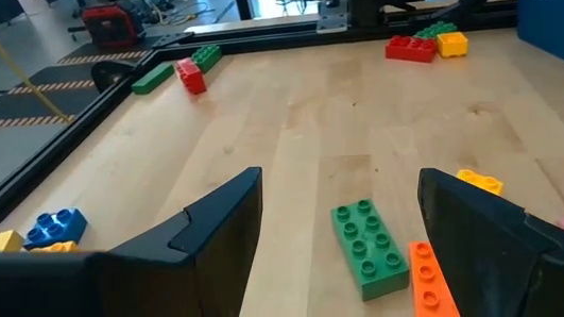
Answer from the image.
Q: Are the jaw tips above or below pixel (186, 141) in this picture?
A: Below.
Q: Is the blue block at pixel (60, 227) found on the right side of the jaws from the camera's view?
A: Nope.
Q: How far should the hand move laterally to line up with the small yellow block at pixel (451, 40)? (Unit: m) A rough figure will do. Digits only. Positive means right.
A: 0.18
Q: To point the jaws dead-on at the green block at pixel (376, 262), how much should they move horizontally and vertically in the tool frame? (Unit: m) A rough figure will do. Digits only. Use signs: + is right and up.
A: [0.03, -0.10]
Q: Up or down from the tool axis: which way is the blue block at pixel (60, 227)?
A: down
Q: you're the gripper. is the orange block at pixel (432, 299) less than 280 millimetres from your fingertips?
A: Yep.
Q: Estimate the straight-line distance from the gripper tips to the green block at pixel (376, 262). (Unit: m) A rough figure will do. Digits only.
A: 0.13
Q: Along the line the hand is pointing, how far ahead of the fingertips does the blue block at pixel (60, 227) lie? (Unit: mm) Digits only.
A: 135
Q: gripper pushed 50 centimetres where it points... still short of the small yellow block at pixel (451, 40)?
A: Nope.
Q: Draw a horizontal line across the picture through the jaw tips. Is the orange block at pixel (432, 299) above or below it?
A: Below.
